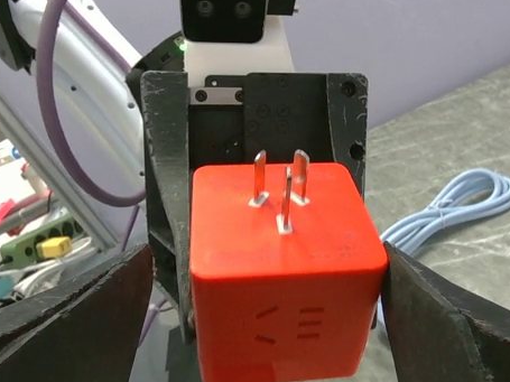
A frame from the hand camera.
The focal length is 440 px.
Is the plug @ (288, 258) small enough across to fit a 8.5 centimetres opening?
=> yep
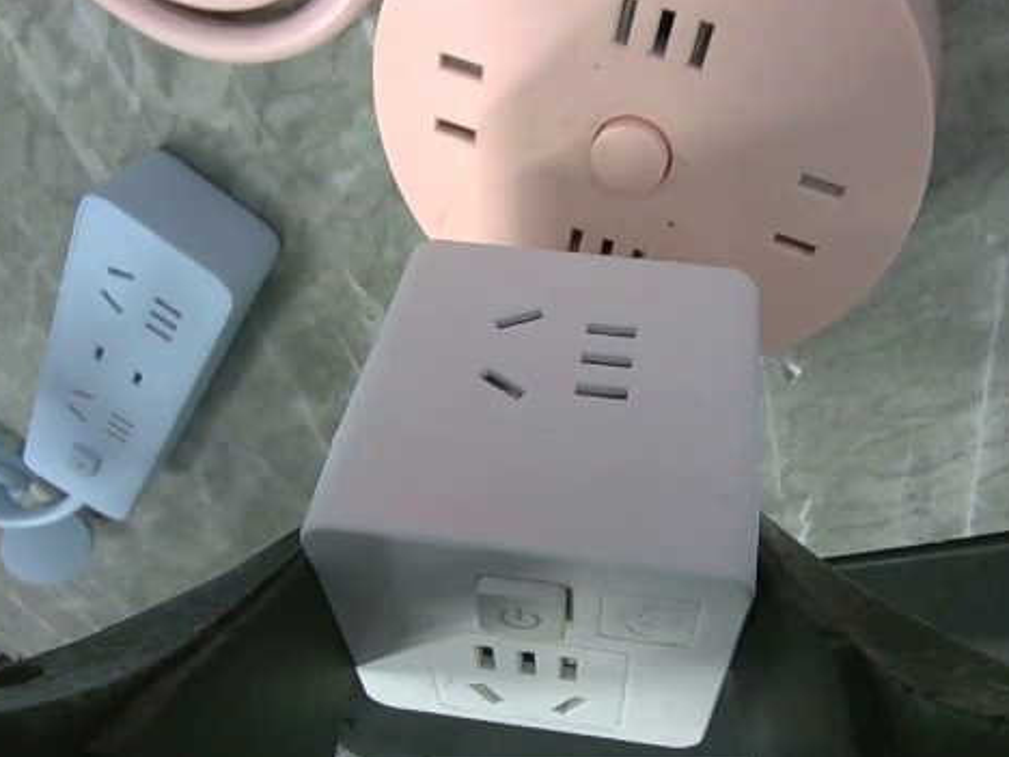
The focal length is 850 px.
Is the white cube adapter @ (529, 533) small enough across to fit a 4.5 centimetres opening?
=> nope
